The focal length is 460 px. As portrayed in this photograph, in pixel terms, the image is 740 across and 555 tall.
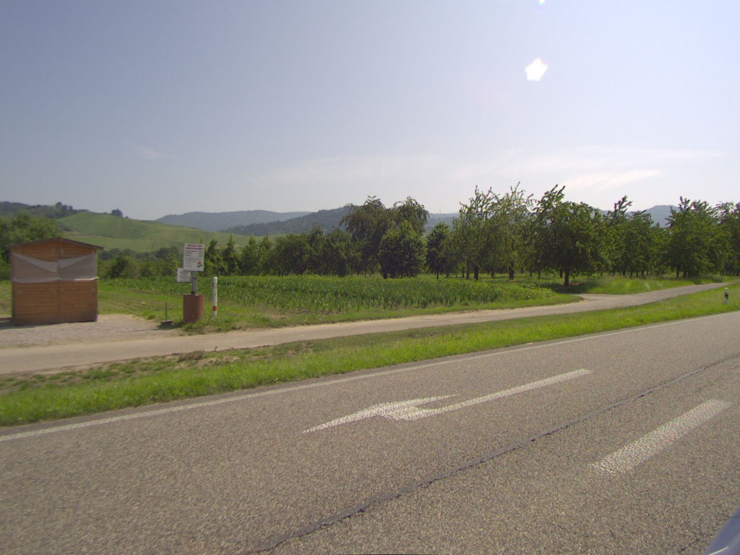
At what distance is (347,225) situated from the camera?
6091 cm

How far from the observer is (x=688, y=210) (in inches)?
1851

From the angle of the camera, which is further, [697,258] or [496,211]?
[697,258]

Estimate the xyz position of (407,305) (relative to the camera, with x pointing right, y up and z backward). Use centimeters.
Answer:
(175, -124, -2096)

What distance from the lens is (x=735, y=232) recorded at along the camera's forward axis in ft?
193

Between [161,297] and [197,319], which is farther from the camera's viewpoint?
[161,297]

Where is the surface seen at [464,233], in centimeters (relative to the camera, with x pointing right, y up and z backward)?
(872, 390, -4191)

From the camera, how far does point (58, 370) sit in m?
8.49

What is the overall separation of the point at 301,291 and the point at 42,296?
1259 centimetres

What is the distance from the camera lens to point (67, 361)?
9.28 metres

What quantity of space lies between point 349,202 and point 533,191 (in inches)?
912

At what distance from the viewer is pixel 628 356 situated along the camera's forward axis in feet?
26.3

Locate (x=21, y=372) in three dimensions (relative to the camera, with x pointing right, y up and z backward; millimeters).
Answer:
(-6033, -1587, -8275)

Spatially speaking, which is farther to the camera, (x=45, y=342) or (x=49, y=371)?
(x=45, y=342)

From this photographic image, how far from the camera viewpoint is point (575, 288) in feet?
115

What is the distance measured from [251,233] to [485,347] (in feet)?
233

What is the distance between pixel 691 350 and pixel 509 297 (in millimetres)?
16567

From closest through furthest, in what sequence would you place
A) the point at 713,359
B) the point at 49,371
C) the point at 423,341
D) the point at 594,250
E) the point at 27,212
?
the point at 713,359 → the point at 49,371 → the point at 423,341 → the point at 594,250 → the point at 27,212

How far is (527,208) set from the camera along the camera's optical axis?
48.2 metres

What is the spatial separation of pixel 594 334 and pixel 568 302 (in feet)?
53.7

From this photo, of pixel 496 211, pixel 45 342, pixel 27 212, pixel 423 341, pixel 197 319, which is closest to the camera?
pixel 423 341

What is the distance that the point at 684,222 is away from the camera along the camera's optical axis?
157 ft

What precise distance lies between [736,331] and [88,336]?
16.9 metres
